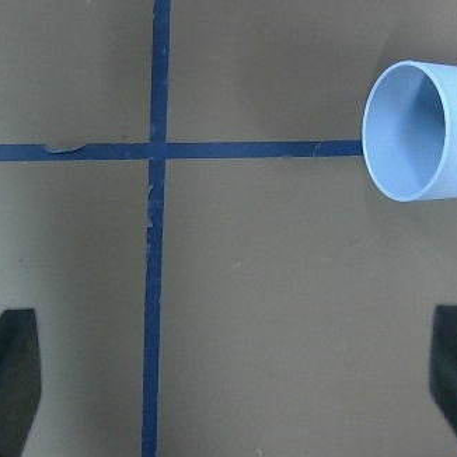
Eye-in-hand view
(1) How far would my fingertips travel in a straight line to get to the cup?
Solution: 221 mm
